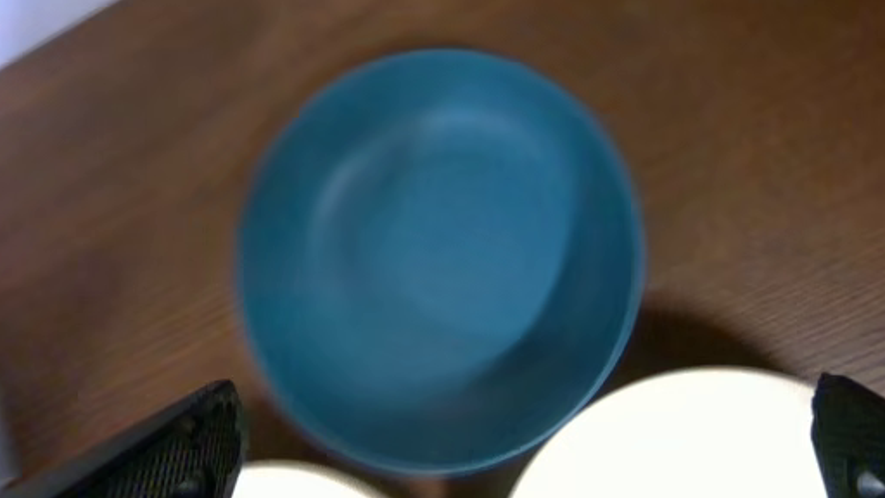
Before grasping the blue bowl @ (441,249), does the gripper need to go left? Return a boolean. true
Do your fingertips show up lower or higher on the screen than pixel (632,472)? higher
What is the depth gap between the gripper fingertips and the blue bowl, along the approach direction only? 20.4 cm
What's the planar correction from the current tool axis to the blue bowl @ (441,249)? left by 4.3 cm / down by 8.2 cm
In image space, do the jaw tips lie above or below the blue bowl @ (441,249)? below
